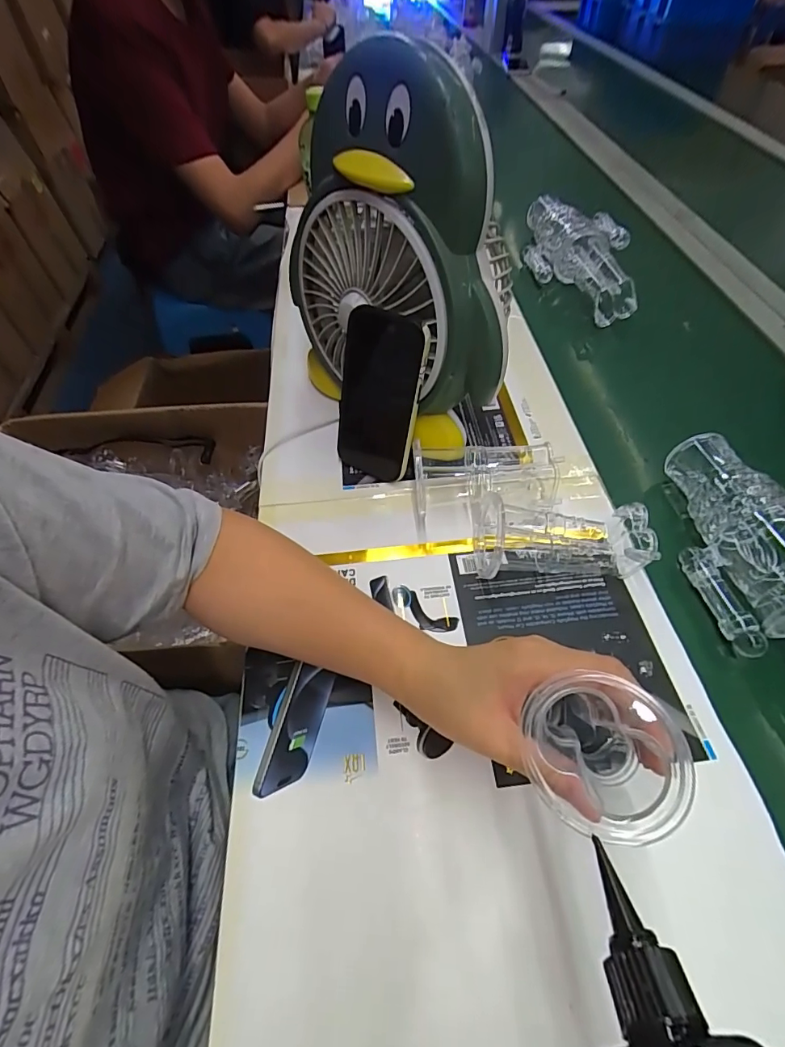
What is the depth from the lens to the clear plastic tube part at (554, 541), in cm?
38.6
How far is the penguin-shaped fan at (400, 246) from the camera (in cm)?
43.4
